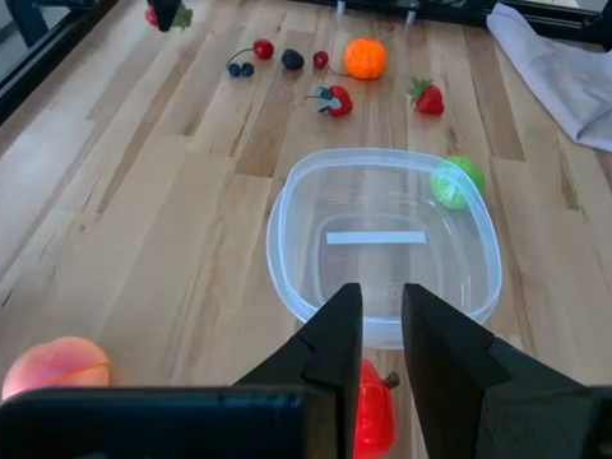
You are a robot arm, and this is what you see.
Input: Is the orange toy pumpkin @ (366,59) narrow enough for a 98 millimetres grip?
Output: yep
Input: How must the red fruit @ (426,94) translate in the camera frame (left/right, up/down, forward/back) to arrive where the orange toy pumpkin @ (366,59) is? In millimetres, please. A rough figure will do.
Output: 67 to the left; 50 up; 23 forward
